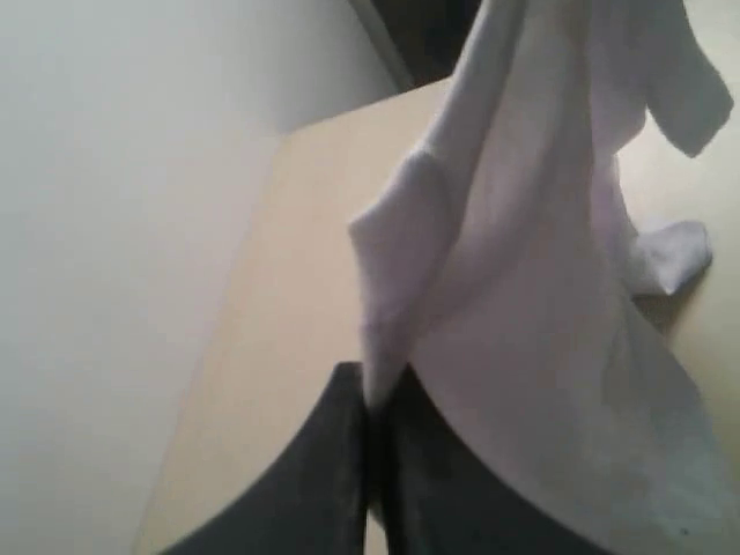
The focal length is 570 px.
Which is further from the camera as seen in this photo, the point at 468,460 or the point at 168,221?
the point at 168,221

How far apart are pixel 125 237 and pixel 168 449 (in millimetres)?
215

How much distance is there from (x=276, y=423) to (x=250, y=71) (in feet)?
1.54

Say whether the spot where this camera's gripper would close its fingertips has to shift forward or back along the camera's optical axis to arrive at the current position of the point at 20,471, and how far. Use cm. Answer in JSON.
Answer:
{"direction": "forward", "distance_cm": 34.7}

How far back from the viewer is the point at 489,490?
0.07 metres

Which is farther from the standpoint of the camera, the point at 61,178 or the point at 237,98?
the point at 237,98

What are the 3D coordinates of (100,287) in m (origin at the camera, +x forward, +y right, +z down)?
(0.540, -0.251, 0.033)

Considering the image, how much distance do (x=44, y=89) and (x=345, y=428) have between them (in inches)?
21.24

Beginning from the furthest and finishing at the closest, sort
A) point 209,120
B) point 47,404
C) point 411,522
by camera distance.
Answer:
point 209,120 → point 47,404 → point 411,522

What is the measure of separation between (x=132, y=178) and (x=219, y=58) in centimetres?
21.8

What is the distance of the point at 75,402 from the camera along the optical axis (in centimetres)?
51.1

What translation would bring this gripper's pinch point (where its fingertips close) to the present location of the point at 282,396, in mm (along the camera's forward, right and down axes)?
(419, -81, 104)

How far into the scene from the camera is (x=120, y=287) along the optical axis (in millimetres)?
559

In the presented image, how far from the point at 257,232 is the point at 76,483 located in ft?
1.07

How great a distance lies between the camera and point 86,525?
50.8 centimetres

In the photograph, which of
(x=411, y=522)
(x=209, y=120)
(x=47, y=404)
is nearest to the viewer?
(x=411, y=522)

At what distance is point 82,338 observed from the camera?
521 mm

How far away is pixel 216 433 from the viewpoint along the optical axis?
1.813ft

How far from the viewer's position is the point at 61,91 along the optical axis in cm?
52.7

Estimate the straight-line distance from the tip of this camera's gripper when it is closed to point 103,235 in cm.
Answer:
50.0

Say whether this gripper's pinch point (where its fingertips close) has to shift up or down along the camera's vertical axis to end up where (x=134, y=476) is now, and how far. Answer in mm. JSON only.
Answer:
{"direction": "down", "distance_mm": 184}

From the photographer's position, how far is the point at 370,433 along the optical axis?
10.0cm

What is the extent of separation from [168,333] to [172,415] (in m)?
0.09

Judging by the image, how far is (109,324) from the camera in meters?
0.55

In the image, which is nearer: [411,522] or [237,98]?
[411,522]

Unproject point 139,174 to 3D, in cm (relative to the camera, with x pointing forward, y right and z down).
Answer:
(59.1, -23.5, -8.0)

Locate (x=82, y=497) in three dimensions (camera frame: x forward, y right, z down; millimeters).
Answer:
(508, -251, 217)
